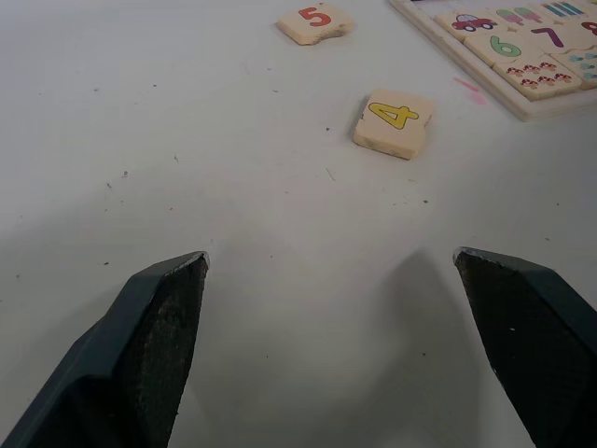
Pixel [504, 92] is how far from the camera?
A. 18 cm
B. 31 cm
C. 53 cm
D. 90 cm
A.
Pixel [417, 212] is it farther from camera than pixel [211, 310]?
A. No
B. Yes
B.
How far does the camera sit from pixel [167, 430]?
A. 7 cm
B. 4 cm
A.
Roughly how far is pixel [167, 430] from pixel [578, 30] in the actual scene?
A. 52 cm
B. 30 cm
B.
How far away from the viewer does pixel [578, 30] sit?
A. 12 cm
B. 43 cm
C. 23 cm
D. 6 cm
C.
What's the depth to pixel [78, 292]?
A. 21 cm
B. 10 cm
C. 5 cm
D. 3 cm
B.
